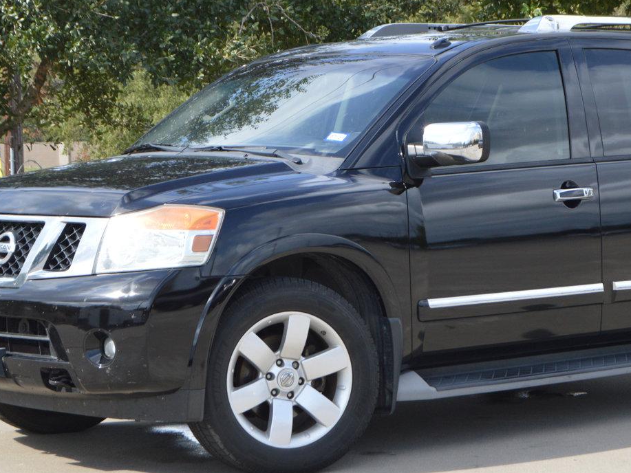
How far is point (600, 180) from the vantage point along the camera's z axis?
6.43 metres

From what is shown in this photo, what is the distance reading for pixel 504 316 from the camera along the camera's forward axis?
242 inches

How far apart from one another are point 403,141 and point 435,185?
0.25 metres

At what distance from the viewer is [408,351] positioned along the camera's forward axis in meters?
5.97

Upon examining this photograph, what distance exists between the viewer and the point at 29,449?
21.1 ft

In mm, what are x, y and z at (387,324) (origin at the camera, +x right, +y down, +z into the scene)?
(315, 386, 5849)

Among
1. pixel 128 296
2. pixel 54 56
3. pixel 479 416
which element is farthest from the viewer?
pixel 54 56

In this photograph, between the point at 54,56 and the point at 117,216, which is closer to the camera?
the point at 117,216

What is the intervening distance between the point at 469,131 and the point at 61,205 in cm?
176

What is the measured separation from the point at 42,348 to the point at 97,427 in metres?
1.65

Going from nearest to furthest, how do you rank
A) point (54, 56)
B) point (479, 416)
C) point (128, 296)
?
point (128, 296) → point (479, 416) → point (54, 56)

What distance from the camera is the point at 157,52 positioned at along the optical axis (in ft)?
56.2

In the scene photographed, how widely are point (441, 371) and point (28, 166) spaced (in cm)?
3059

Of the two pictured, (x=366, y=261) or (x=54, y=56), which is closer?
(x=366, y=261)

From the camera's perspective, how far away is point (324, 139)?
6.11 meters

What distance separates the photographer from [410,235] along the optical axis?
588 cm

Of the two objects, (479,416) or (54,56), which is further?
(54,56)

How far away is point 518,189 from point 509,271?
0.39 metres

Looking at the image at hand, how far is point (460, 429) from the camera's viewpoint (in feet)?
22.1

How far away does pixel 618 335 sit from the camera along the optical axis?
6654 millimetres

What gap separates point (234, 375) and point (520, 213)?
1.57 meters

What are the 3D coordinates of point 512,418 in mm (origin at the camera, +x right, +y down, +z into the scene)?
(1037, 960, 6972)

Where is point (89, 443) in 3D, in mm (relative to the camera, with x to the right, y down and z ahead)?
(-1097, 1011, 6565)
